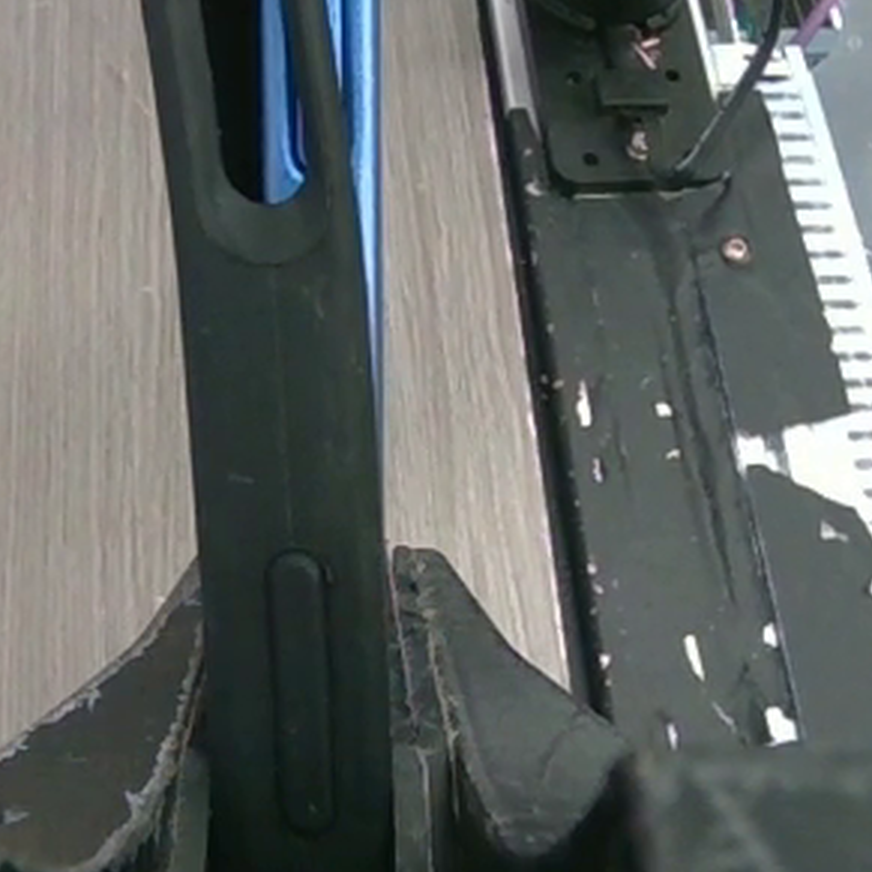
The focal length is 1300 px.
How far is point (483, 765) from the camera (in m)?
0.082
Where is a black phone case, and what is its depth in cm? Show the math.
Position in the image: (283, 373)
Edge pixels: (189, 404), (371, 389)
Span in pixels = √((371 - 189)² + (404 - 389)²) = 183 px
True span ≈ 1.1 cm
Distance from the camera = focal length · true span / span in pixels = 1300 · 1.1 / 183 = 7.8 cm
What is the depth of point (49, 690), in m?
0.403
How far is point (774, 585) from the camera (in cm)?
43.1
